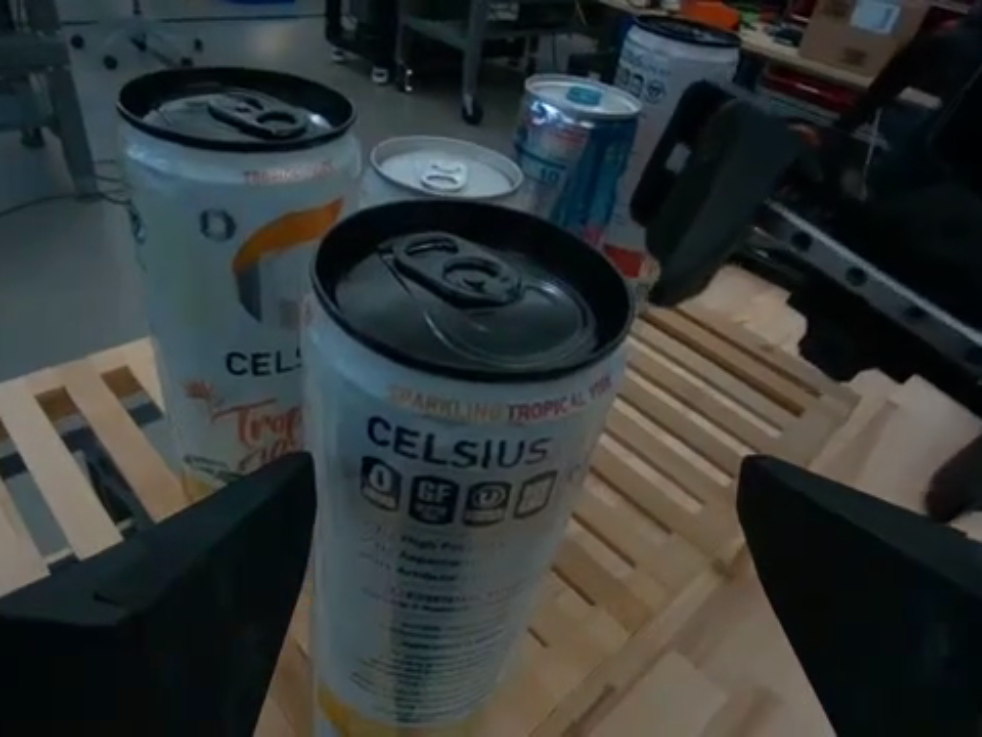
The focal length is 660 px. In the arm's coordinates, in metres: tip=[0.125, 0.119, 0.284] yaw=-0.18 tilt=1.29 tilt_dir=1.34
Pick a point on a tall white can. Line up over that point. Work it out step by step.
Tall white can: pixel (242, 156)
Where the gripper would land: (542, 489)
Gap right in the picture ≈ -0.065 m
Gap up in the picture ≈ 0.060 m
Picture right, in the arm's axes = (cos(yaw), sin(yaw)) = (cos(-0.18), sin(-0.18)) = (0.984, -0.179)
Picture up, in the arm's axes = (-sin(yaw), cos(yaw)) = (0.179, 0.984)
Move = gap right · picture right + gap up · picture up = -0.065 · (0.984, -0.179) + 0.060 · (0.179, 0.984) = (-0.053, 0.071) m
New position = tip + move = (0.125, 0.119) + (-0.053, 0.071) = (0.072, 0.190) m
Length of the move = √((-0.053)² + 0.071²) = 0.089 m
Lined up before the move (within 0.02 m)? 0.089 ≥ 0.02, so no
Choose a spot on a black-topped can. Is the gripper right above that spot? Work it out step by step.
Black-topped can: pixel (469, 308)
Where the gripper would land: (542, 489)
Gap right in the picture ≈ -0.016 m
Gap up in the picture ≈ 0.013 m
Picture right, in the arm's axes = (cos(yaw), sin(yaw)) = (cos(-0.18), sin(-0.18)) = (0.984, -0.179)
Picture up, in the arm's axes = (-sin(yaw), cos(yaw)) = (0.179, 0.984)
Move = gap right · picture right + gap up · picture up = -0.016 · (0.984, -0.179) + 0.013 · (0.179, 0.984) = (-0.013, 0.016) m
New position = tip + move = (0.125, 0.119) + (-0.013, 0.016) = (0.112, 0.135) m
Length of the move = √((-0.013)² + 0.016²) = 0.021 m
Lined up (within 0.02 m)? 0.021 ≥ 0.02, so no
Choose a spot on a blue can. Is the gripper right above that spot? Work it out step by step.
Blue can: pixel (573, 142)
Where the gripper would land: (542, 489)
Gap right in the picture ≈ 0.028 m
Gap up in the picture ≈ 0.195 m
Picture right, in the arm's axes = (cos(yaw), sin(yaw)) = (cos(-0.18), sin(-0.18)) = (0.984, -0.179)
Picture up, in the arm's axes = (-sin(yaw), cos(yaw)) = (0.179, 0.984)
Move = gap right · picture right + gap up · picture up = 0.028 · (0.984, -0.179) + 0.195 · (0.179, 0.984) = (0.062, 0.187) m
New position = tip + move = (0.125, 0.119) + (0.062, 0.187) = (0.187, 0.306) m
Length of the move = √(0.062² + 0.187²) = 0.197 m
Lined up (within 0.02 m)? 0.197 ≥ 0.02, so no
